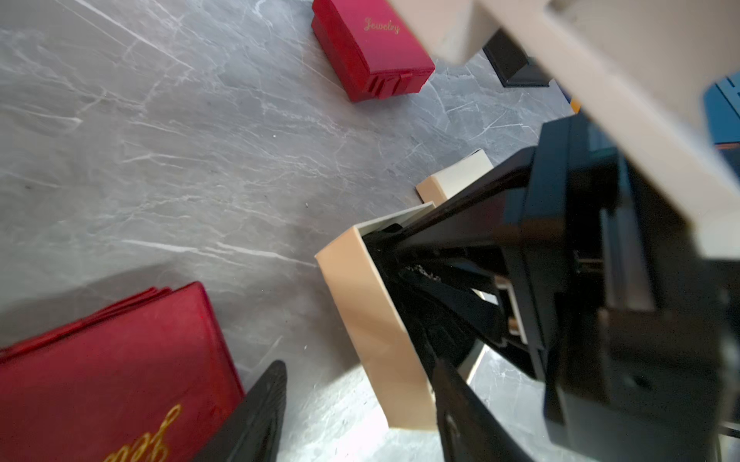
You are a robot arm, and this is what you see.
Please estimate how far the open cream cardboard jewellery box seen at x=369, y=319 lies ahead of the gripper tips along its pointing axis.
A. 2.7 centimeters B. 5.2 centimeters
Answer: A
